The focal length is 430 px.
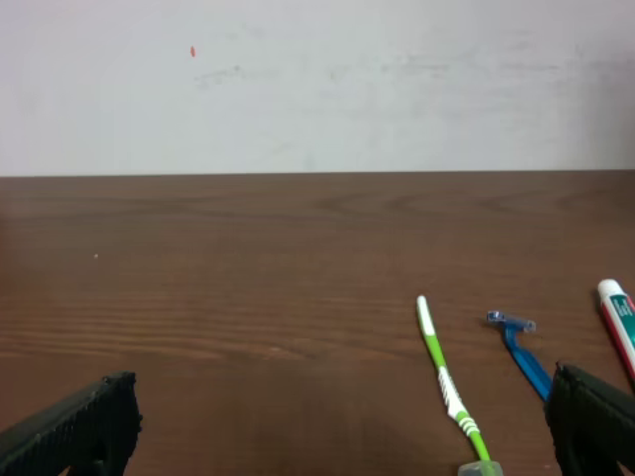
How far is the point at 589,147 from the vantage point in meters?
0.574

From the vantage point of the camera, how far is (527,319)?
0.344m

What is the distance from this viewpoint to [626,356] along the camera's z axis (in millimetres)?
291

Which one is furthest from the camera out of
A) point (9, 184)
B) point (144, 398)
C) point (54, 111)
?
point (9, 184)

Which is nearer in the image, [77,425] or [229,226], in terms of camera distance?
[77,425]

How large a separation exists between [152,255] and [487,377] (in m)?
0.341

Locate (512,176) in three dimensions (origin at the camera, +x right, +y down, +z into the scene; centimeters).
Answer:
(27.0, -8.5, 58.2)

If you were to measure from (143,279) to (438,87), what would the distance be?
41.8 cm

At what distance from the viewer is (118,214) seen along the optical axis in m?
0.539

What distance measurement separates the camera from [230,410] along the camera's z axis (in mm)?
286

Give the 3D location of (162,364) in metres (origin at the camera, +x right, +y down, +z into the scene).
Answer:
(-0.116, 0.094, 0.325)

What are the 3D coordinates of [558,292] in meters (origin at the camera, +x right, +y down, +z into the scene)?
(0.213, 0.049, 0.370)

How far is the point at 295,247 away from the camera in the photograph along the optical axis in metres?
0.455

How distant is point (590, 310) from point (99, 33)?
0.616 metres

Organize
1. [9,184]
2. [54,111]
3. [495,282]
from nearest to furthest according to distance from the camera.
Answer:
[495,282] → [54,111] → [9,184]

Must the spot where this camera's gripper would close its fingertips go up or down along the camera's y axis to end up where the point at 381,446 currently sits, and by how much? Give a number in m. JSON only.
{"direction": "down", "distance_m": 0.092}

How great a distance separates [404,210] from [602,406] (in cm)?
44.8

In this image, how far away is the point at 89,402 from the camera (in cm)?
7.9

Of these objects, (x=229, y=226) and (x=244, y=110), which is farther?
(x=244, y=110)

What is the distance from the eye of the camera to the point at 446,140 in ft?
1.910

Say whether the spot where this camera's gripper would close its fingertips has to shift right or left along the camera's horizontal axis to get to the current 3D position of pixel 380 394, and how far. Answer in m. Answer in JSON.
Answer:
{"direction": "right", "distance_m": 0.040}

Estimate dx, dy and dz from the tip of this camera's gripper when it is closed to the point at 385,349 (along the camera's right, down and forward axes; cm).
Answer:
(4.9, 5.1, 22.9)

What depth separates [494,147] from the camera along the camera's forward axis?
1.916ft

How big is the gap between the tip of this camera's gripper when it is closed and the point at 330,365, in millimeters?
228

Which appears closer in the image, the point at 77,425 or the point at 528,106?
the point at 77,425

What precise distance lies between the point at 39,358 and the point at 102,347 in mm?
46

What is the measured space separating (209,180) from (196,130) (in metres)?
0.071
